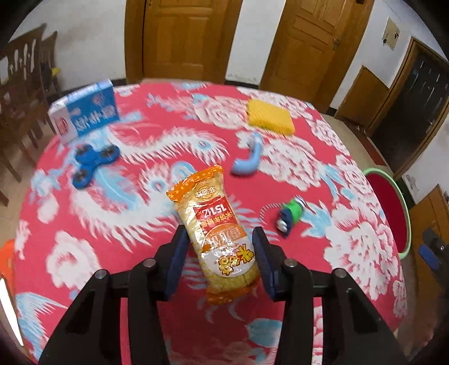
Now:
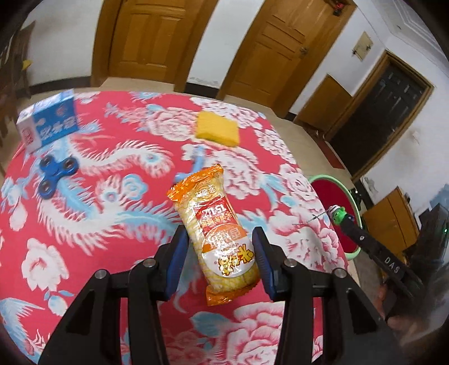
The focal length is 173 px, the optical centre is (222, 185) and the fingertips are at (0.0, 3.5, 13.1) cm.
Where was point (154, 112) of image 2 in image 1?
[201, 101]
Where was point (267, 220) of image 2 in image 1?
[330, 214]
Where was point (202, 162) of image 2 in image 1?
[261, 151]
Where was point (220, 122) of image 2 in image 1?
[273, 111]
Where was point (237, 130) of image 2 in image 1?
[290, 118]
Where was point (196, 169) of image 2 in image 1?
[253, 157]
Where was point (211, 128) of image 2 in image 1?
[264, 116]
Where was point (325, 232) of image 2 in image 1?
[381, 228]
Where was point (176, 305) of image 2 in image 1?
[231, 311]
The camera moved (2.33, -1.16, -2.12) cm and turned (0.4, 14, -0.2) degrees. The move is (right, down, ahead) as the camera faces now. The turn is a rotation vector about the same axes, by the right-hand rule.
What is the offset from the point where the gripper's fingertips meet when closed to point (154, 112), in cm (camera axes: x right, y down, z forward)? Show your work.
Same point in image 1: (201, 101)
Lens distortion: too large to triangulate
Depth by eye ≈ 28.8 cm
Right of the camera ≈ -12.8 cm
Down from the camera ≈ -13.9 cm
From the fingertips = (right, down, depth) − fingertips = (-12.8, -13.9, 28.8) − (0.0, 3.5, 13.1) = (-12.8, -17.4, 15.7) cm
Between the fingers? no
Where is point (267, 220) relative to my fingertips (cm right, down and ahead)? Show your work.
Same point in image 1: (330, 214)
Lens distortion: too large to triangulate
Depth by eye ≈ 23.3 cm
Right of the camera ≈ 6.4 cm
Down from the camera ≈ 4.9 cm
From the fingertips = (right, down, depth) − fingertips = (6.4, 4.9, 23.3) − (0.0, 3.5, 13.1) = (6.4, 1.4, 10.2) cm
Between the fingers? no
